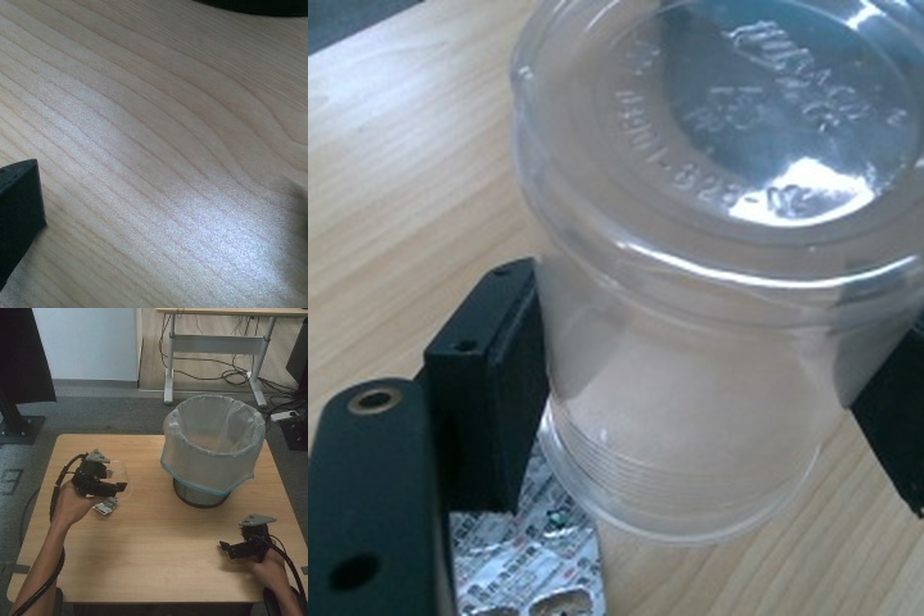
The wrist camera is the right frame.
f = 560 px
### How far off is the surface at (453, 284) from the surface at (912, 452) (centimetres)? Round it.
25 centimetres

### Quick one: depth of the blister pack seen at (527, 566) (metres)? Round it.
0.22 metres

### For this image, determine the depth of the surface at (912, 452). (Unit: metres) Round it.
0.08 metres

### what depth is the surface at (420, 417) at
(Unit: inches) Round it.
3 inches

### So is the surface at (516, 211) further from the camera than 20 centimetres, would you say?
yes

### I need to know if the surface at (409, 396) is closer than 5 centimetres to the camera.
no

